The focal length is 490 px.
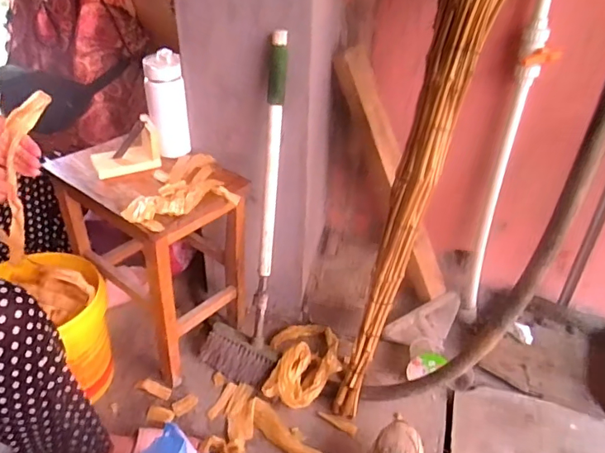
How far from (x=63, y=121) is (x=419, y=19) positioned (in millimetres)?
894

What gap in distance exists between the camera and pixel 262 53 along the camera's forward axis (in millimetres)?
856

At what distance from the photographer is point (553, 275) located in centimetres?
113.6

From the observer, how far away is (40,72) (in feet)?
4.04

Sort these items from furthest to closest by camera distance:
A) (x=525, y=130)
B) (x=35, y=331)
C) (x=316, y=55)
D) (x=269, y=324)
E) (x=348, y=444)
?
(x=269, y=324) → (x=525, y=130) → (x=348, y=444) → (x=316, y=55) → (x=35, y=331)

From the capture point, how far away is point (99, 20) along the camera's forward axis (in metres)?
1.25

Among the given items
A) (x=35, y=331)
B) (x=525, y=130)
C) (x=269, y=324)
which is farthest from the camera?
(x=269, y=324)

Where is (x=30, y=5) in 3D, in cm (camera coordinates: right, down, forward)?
(-68.3, -55.4, 123.5)

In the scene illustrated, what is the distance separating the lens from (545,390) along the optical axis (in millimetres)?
1017

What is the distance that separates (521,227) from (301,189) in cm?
51.1

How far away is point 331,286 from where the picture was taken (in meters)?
1.16

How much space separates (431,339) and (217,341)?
487 mm

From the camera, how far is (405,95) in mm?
1081

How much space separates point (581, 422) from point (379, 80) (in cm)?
79.9

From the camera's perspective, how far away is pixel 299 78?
2.842 ft

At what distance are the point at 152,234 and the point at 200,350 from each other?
1.268 ft

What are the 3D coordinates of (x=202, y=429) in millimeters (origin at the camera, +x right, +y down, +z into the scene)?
(-195, 397, 964)

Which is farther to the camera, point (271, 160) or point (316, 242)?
point (316, 242)

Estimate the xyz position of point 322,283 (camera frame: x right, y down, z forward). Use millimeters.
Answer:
(48, 134, 1166)

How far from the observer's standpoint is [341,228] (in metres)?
1.29

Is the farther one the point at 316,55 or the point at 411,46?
the point at 411,46

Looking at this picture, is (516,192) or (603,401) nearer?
(603,401)

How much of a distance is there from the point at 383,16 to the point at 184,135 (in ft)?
1.54
